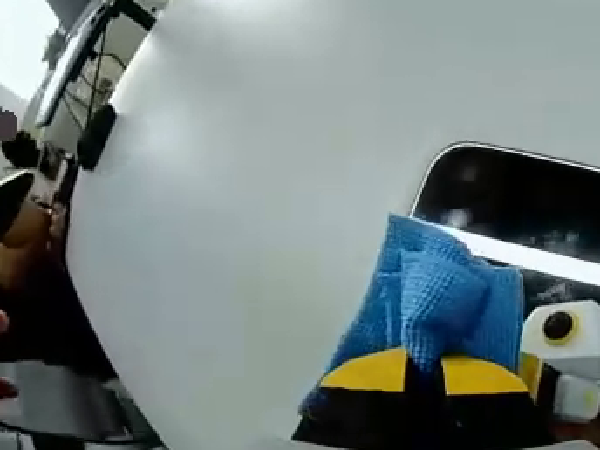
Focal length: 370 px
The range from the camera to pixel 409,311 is 10 centimetres.
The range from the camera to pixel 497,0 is 15 centimetres.
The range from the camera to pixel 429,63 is 17 centimetres.
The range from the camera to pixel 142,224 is 31 centimetres.
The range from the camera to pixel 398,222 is 13 centimetres.
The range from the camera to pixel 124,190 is 37 centimetres.
